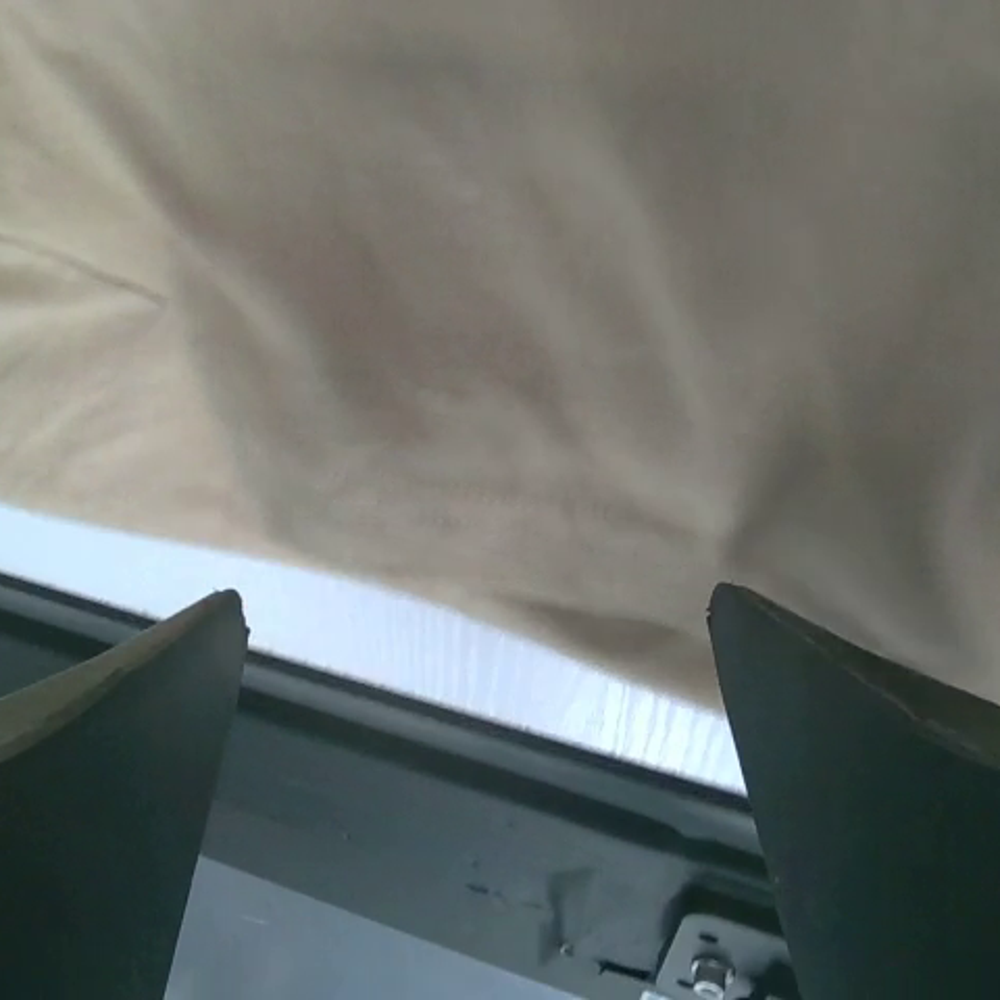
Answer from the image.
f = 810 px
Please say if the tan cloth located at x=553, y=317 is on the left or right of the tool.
Right.

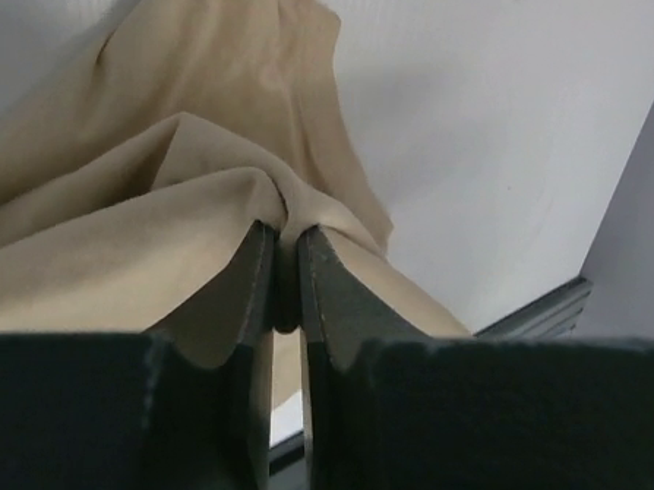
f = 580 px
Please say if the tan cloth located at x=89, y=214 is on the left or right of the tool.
Left.

